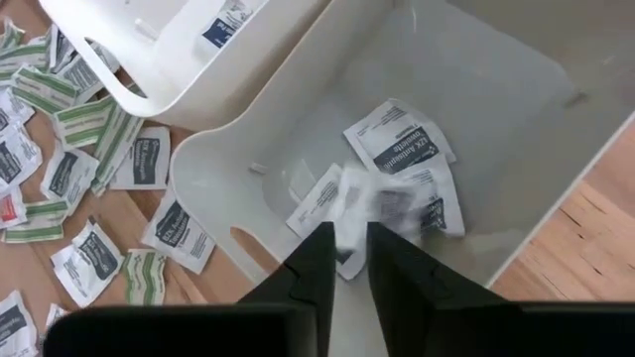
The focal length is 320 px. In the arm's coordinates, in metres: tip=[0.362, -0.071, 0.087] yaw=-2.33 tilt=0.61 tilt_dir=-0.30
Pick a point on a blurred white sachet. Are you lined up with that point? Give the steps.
Blurred white sachet: pixel (382, 201)
Where the gripper would land, going straight down: (386, 233)
Gap right in the image: about -0.001 m
Gap up in the image: about 0.018 m
Image right, in the arm's axes = (cos(yaw), sin(yaw)) = (cos(-2.33), sin(-2.33)) = (-0.688, -0.725)
Image up, in the arm's axes = (-sin(yaw), cos(yaw)) = (0.725, -0.688)
Move = gap right * image right + gap up * image up = -0.001 * (-0.688, -0.725) + 0.018 * (0.725, -0.688) = (0.014, -0.012) m
Goal = tip + move = (0.362, -0.071) + (0.014, -0.012) = (0.376, -0.083) m
Length of the move = sqrt(0.014^2 + (-0.012)^2) = 0.018 m
Lined up (within 0.02 m)? 0.018 < 0.02, so yes
